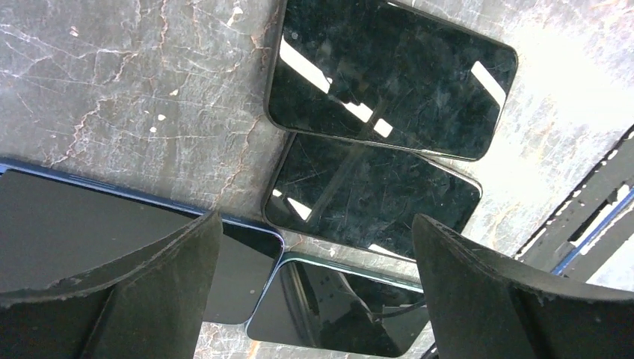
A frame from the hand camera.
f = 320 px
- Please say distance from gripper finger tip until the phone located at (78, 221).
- 0.117 meters
